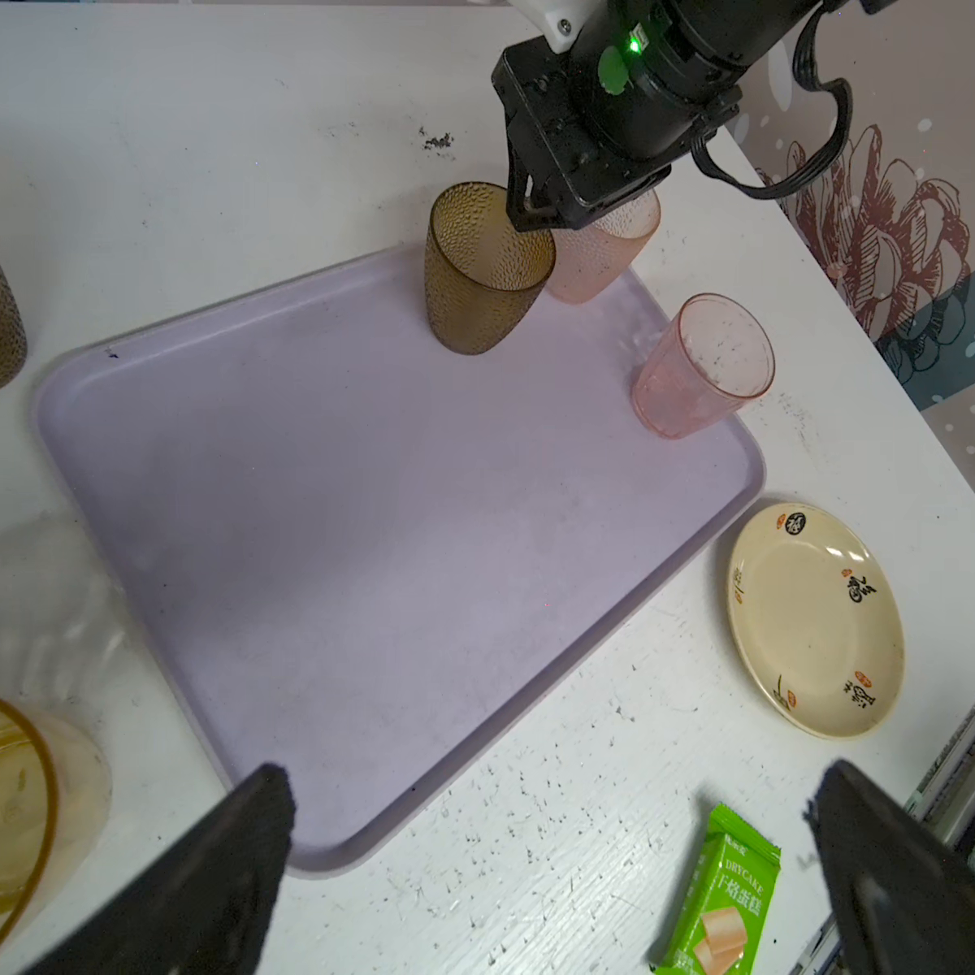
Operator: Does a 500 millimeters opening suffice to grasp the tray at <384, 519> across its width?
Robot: yes
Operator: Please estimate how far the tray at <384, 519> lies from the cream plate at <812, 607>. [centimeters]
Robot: 30.3 centimeters
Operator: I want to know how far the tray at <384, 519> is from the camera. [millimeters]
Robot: 312 millimeters
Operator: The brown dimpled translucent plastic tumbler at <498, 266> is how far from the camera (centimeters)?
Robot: 36.5 centimeters
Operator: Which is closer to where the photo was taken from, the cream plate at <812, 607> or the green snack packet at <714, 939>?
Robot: the green snack packet
